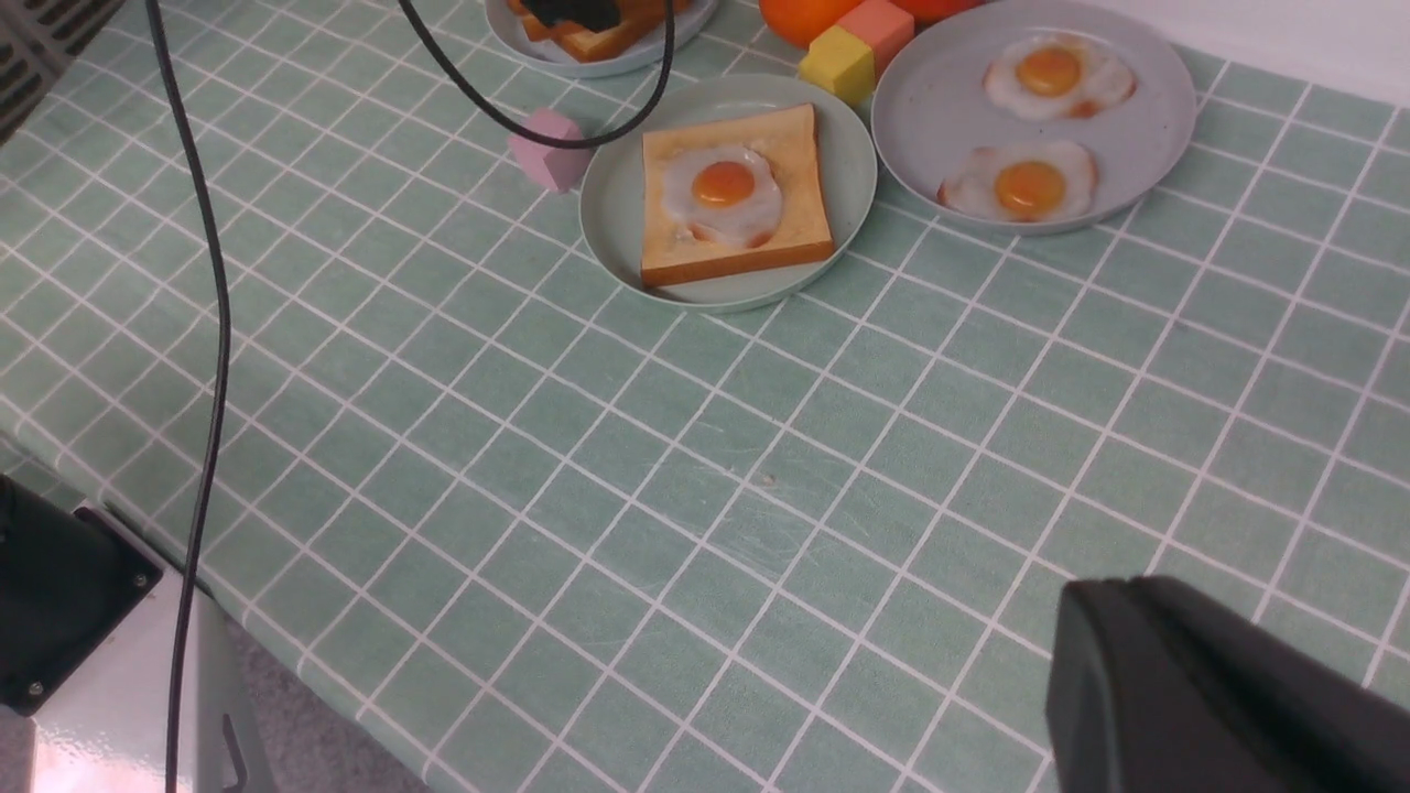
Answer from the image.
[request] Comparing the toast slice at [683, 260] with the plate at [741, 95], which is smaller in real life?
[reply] toast slice
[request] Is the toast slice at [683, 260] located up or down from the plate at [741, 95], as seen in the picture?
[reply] down
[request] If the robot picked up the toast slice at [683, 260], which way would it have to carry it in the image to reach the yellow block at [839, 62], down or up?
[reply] up
